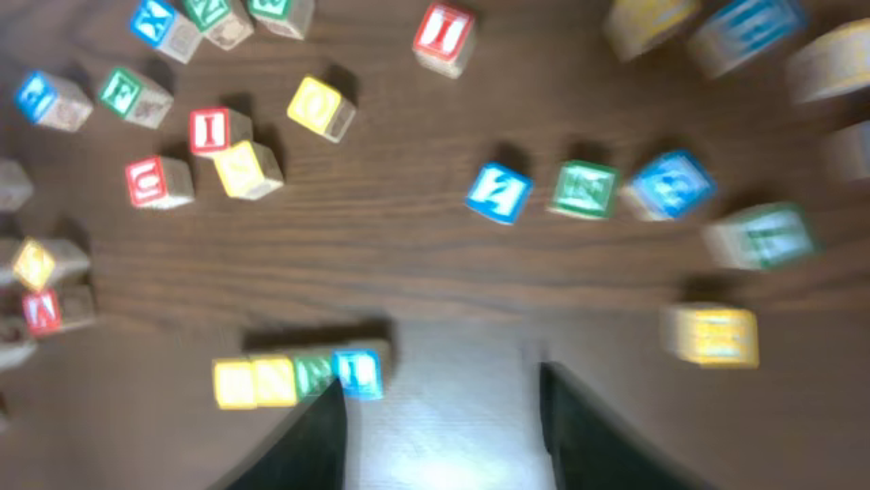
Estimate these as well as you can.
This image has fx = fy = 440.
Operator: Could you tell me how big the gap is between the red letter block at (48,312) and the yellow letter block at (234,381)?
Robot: 13.0 centimetres
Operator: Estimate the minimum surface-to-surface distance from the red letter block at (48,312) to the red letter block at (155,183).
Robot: 9.5 centimetres
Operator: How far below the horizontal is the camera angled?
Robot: 80 degrees
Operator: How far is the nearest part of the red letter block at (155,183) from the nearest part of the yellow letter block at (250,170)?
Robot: 4.2 centimetres
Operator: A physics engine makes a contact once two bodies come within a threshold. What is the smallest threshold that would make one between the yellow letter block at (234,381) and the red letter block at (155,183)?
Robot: 11.8 centimetres
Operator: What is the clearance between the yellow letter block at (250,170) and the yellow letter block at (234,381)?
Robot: 11.1 centimetres
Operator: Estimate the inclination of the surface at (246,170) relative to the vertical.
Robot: 88 degrees
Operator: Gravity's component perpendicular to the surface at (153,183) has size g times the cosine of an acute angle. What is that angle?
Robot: 2 degrees
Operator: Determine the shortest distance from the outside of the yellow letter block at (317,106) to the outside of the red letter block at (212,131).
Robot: 4.3 centimetres
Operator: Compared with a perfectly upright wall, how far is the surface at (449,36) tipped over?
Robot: 89 degrees
